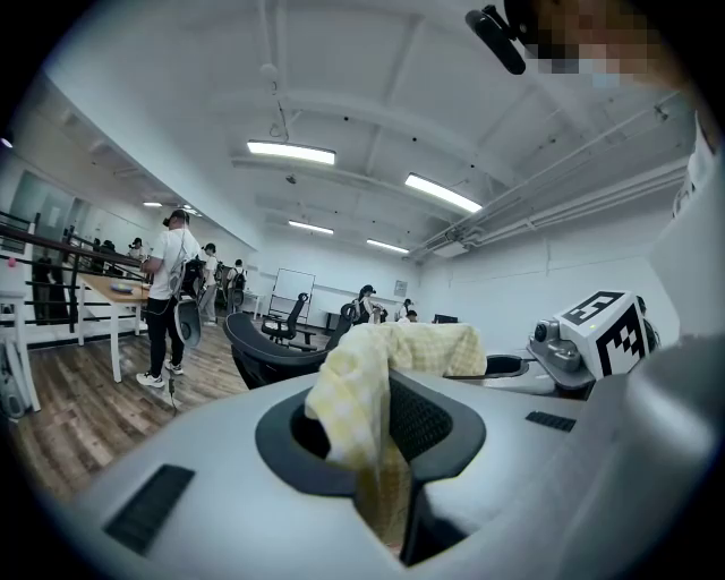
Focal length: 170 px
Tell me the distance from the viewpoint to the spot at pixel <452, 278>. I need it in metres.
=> 4.922 metres from the camera.
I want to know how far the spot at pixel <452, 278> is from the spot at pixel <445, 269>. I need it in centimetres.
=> approx 47.5 centimetres
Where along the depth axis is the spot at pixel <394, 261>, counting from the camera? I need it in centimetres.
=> 590.9 centimetres from the camera.
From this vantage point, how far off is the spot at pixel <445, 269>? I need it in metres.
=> Around 5.274 metres.
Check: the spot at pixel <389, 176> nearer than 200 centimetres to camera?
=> No.
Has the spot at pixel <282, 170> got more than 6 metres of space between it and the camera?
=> No.
